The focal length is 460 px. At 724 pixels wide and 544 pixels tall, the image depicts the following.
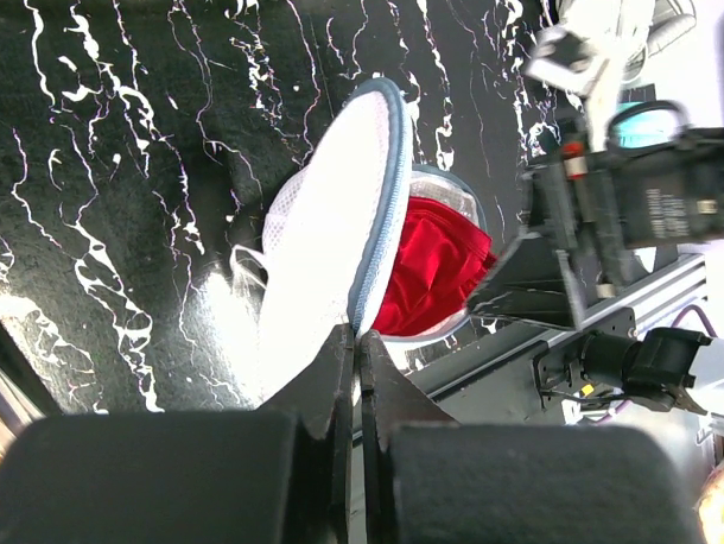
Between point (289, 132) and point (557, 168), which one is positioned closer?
point (557, 168)

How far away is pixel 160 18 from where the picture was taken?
0.343 m

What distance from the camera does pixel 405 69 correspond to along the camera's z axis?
447 millimetres

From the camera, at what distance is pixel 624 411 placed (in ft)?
2.137

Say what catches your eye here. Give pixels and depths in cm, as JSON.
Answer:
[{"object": "laundry bag", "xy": [323, 246], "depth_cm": 18.3}]

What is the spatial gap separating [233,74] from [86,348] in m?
0.237

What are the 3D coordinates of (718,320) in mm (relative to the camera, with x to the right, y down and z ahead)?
(587, 79, 748)

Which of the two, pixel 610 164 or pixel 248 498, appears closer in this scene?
pixel 248 498

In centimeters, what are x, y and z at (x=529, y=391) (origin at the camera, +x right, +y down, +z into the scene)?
(20.4, 14.5, 55.6)

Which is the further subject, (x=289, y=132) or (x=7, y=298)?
(x=289, y=132)

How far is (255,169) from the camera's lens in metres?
0.383

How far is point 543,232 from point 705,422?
747 mm

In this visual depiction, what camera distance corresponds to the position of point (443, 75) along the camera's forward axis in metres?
0.469

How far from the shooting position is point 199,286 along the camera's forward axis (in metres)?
0.368

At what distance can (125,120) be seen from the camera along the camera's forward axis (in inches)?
13.22

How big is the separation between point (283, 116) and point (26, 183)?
192 mm

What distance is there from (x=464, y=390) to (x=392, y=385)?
0.437 metres

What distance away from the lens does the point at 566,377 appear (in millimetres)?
577
